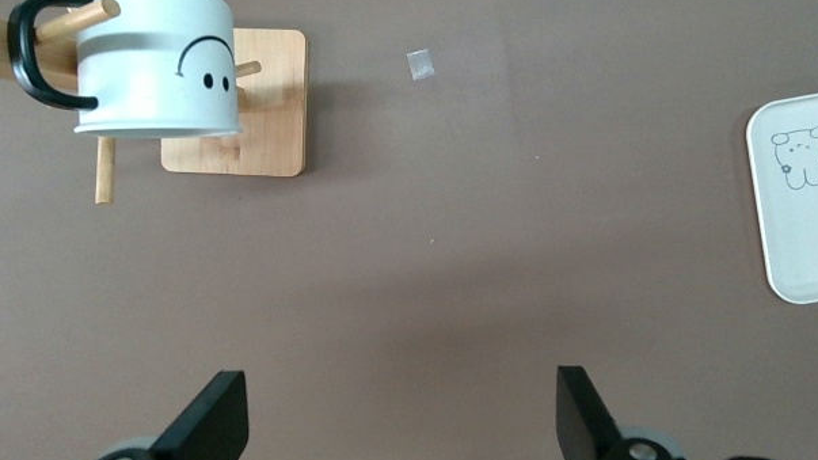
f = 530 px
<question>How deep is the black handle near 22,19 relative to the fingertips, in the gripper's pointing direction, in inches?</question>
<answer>That'd be 4.4 inches.</answer>
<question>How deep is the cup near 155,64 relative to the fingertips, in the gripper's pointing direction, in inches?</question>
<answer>That'd be 5.6 inches.</answer>
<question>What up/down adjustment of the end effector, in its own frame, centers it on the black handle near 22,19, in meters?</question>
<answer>Shift 0.135 meters up.</answer>
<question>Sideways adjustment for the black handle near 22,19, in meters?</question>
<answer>0.201 meters to the left or so.</answer>
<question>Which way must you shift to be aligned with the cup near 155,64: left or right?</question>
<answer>Confirmed: left.</answer>
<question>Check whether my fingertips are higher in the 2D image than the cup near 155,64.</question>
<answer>No.</answer>
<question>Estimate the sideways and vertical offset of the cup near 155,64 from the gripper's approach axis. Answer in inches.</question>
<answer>You'd move 5.9 inches to the left and 4.6 inches up.</answer>
